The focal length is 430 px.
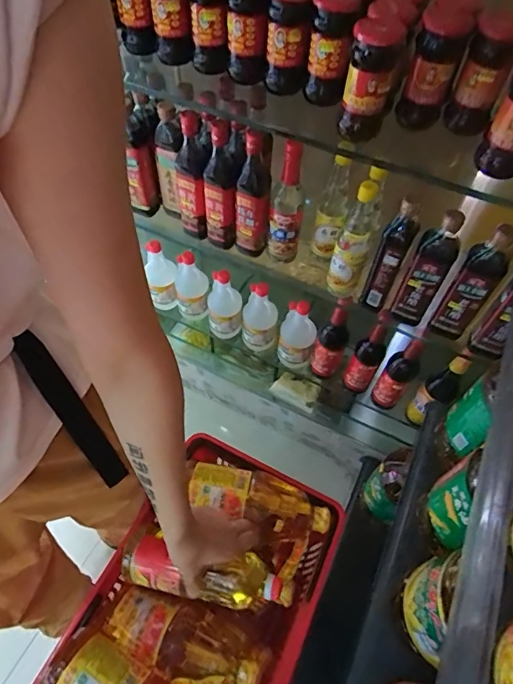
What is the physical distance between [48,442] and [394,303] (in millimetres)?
642

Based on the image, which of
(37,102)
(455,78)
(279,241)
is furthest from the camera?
(279,241)

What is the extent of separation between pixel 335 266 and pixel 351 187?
0.15 m

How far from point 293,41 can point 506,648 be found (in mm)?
748

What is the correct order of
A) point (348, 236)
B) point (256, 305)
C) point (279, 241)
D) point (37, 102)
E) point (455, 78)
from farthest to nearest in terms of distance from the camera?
point (256, 305), point (279, 241), point (348, 236), point (455, 78), point (37, 102)

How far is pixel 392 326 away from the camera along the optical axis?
893 millimetres

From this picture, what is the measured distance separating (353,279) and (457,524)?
448 millimetres

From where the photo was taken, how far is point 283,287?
1.29 m

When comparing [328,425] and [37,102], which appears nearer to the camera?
[37,102]

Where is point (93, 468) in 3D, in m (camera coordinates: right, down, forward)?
(-0.209, 0.163, 0.557)

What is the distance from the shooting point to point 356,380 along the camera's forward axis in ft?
3.56

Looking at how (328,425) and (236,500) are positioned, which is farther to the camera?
(328,425)

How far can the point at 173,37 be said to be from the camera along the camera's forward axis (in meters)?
0.74

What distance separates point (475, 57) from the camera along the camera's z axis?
1.900ft

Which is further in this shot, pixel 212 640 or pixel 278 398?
pixel 278 398

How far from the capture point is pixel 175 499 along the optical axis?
0.52 m

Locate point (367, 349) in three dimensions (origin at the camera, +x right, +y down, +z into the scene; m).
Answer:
(0.260, 0.018, 1.013)

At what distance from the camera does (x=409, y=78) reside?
615 millimetres

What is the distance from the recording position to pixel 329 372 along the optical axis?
1.13 metres

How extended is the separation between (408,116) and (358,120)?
9.8 centimetres

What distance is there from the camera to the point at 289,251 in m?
0.90

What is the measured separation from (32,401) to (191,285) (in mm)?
729

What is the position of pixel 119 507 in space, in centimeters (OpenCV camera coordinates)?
(-21.4, 25.8, 67.6)
